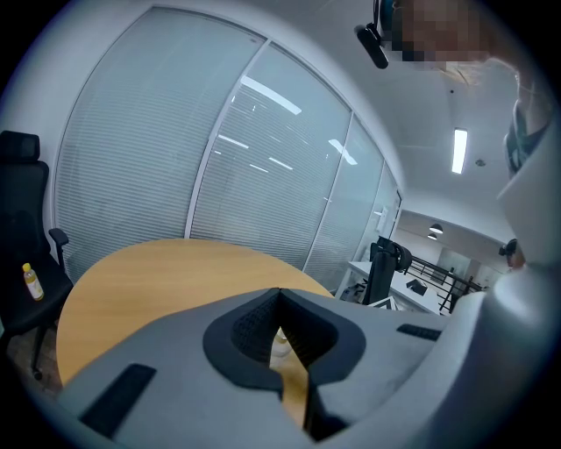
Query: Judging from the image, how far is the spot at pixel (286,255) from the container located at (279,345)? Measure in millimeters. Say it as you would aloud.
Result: nine hundred fifty-seven millimetres
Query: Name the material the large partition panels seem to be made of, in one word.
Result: Glass
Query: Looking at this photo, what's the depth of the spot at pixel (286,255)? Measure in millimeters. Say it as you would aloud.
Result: one thousand one hundred seventy-five millimetres
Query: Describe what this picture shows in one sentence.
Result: A fisheye view from a gripper shows an office with a rounded wooden-looking table, a black chair with a bottle on it, and tall partitions with blinds.
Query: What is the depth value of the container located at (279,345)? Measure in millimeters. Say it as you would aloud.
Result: two hundred nineteen millimetres
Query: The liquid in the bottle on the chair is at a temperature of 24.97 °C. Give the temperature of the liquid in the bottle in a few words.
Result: 24.97 °C
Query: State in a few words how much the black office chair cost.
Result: Can't tell from the photo.
